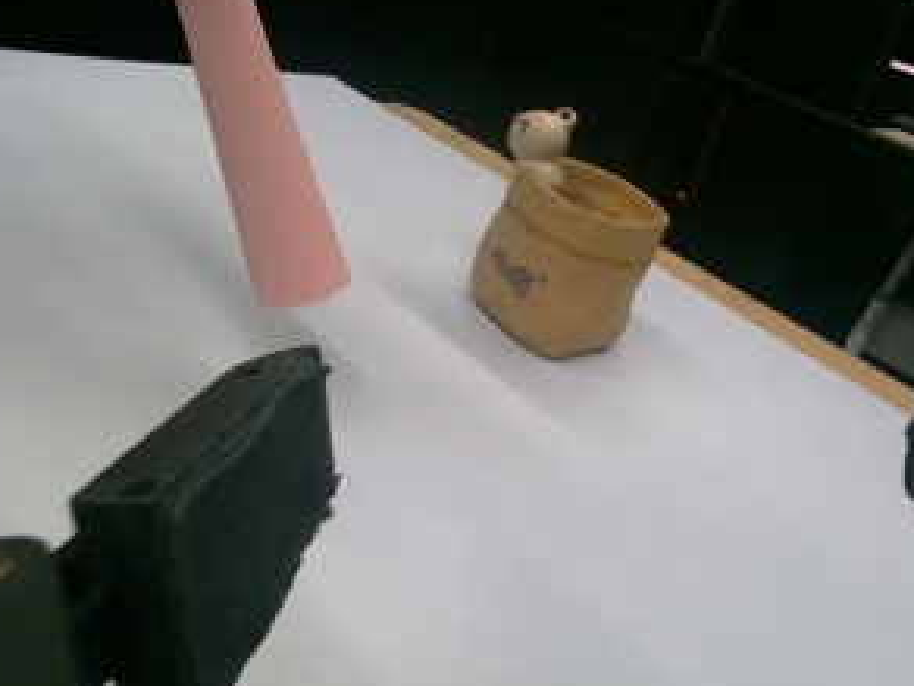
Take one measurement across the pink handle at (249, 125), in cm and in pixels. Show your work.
Actual size ~ 2.4 cm
Edges: (212, 136), (291, 113)
Apparent size = sqrt((291 - 212)**2 + (136 - 113)**2) = 82 px
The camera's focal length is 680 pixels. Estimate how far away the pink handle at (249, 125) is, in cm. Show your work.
Depth = focal length * actual size / apparent size = 680 * 2.4 / 82 = 19.9 cm
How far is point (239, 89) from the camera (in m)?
0.196
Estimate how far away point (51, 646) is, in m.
0.049
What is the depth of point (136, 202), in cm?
33.5
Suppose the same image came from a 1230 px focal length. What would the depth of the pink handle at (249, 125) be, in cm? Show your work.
Depth = focal length * actual size / apparent size = 1230 * 2.4 / 82 = 36.0 cm
